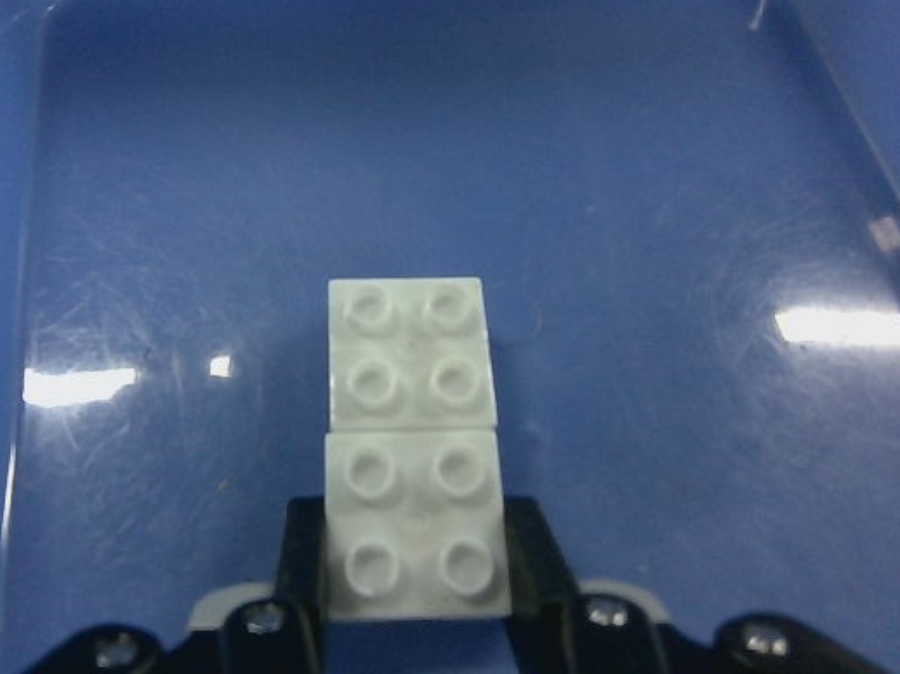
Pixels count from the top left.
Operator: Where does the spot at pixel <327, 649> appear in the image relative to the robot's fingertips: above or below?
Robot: below
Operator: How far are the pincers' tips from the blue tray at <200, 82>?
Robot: 133 mm
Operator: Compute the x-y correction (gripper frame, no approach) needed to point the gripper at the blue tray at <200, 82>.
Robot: 54 mm to the left and 100 mm up
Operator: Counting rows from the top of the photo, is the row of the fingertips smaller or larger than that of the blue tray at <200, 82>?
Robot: larger
